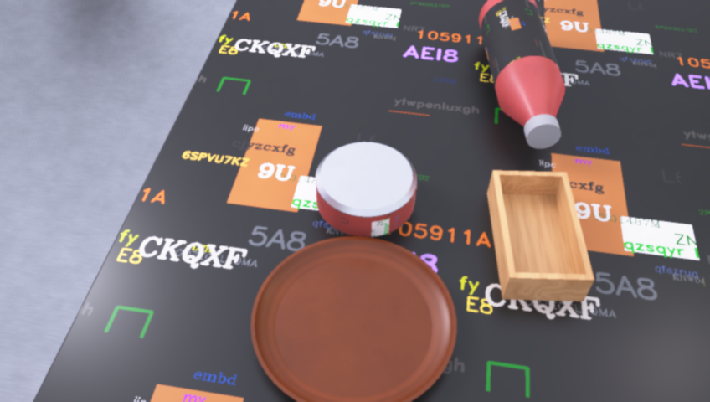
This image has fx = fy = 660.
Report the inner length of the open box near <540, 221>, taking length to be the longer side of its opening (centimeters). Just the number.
10

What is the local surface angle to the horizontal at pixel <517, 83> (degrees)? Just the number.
48

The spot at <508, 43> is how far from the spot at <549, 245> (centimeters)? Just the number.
21

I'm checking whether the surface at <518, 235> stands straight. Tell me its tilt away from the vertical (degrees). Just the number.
90

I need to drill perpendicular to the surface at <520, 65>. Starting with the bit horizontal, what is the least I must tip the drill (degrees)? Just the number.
62

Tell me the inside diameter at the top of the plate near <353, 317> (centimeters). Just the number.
15

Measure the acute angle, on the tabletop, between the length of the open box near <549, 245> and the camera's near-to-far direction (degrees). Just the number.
1

